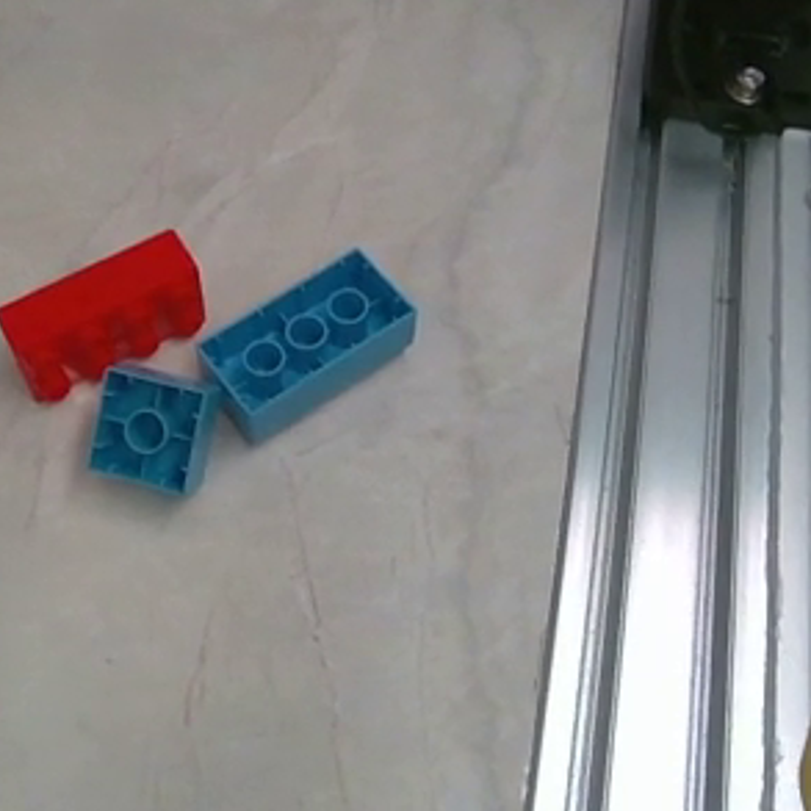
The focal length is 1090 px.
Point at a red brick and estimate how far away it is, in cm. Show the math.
Location: (98, 316)
Edges: (13, 361), (201, 273)
Size in the image = sqrt((201 - 13)**2 + (361 - 273)**2) = 208 px
Real size ~ 6.4 cm
Depth = focal length * real size / size in the image = 1090 * 6.4 / 208 = 33.5 cm
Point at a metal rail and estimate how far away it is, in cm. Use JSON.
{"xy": [740, 574], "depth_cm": 31.2}
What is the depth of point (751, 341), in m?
0.354
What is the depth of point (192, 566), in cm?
32.2
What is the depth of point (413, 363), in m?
0.355
